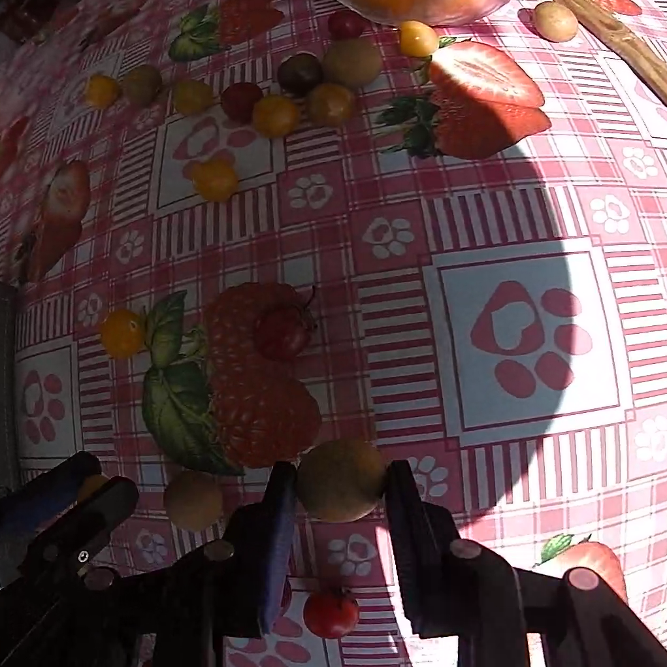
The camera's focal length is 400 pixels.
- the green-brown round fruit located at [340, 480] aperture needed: 25 millimetres.
